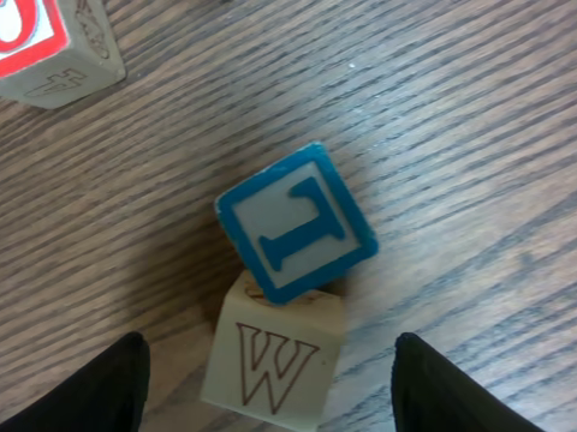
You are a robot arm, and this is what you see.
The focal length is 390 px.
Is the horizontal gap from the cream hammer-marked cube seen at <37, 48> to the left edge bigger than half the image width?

no

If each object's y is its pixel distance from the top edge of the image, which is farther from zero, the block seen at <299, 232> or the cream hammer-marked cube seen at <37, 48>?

the block

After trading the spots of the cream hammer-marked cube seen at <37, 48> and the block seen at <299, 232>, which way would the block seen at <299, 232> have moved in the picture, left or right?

left

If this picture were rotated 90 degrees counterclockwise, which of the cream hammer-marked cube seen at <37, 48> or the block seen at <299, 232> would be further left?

the cream hammer-marked cube

